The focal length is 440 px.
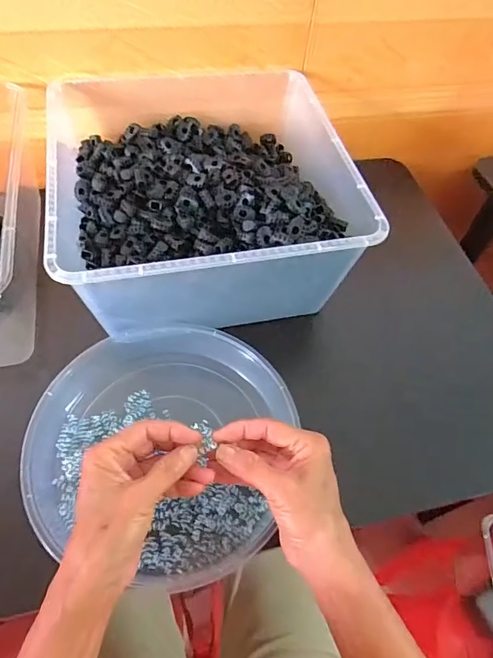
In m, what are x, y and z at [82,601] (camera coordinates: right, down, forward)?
(-0.098, 0.163, 0.263)

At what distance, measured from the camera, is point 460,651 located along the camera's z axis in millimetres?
586

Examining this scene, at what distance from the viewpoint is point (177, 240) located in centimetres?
41.9

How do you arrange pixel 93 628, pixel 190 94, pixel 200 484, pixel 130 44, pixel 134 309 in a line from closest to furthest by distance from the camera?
pixel 93 628 < pixel 200 484 < pixel 134 309 < pixel 130 44 < pixel 190 94

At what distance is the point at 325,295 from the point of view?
482 mm

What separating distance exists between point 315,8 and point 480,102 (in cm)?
34.9

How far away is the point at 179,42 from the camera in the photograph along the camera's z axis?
498 millimetres

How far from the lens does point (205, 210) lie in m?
0.444

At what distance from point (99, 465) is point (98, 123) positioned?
42.8cm

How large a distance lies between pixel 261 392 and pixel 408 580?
454mm

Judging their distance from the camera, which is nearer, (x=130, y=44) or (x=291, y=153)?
(x=130, y=44)

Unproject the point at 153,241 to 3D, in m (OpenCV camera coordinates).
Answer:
(-0.089, -0.083, 0.420)

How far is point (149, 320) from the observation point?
444 mm

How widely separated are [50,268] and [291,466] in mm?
240

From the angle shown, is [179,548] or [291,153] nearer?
[179,548]

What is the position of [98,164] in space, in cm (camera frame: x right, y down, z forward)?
(-16.7, -18.5, 49.4)

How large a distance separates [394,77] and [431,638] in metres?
0.779

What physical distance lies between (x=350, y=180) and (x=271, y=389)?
0.222 meters

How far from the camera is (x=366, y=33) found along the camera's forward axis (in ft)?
1.729

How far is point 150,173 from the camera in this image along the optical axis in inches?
18.33

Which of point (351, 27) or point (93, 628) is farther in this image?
point (351, 27)

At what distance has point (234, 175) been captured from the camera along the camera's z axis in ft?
1.503

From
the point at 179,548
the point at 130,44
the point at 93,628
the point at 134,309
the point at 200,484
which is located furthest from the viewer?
the point at 130,44
